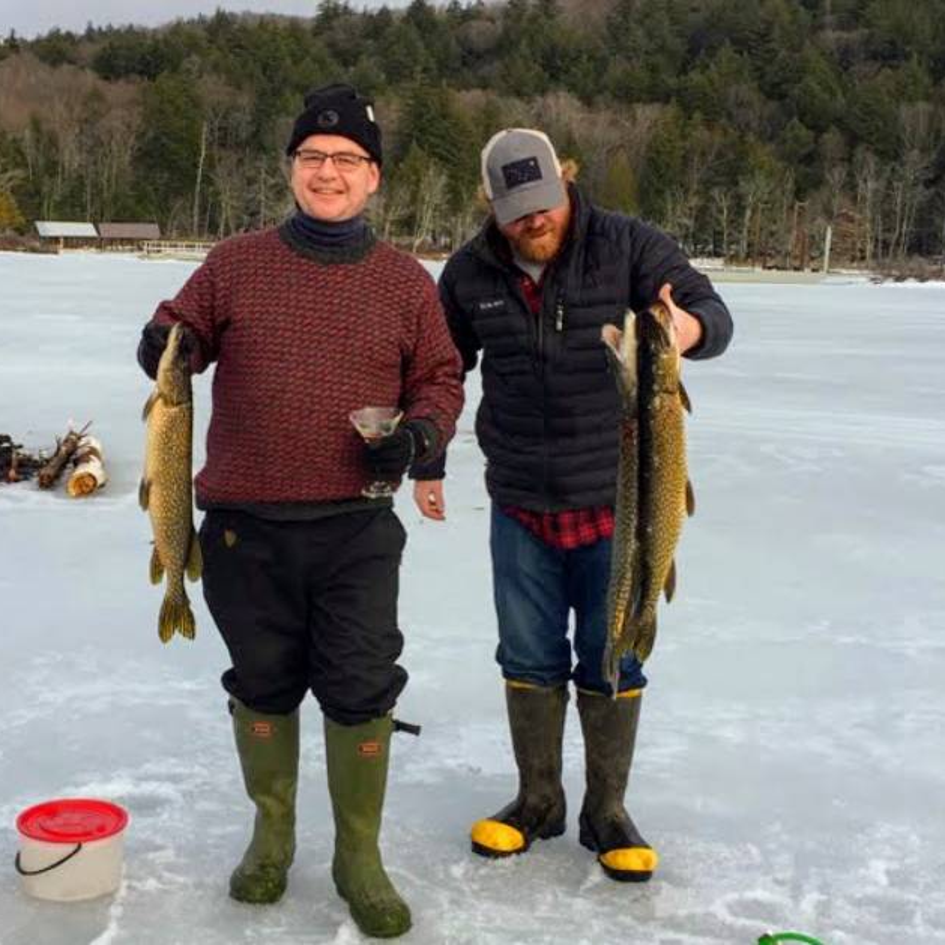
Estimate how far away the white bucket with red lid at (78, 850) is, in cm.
327.9
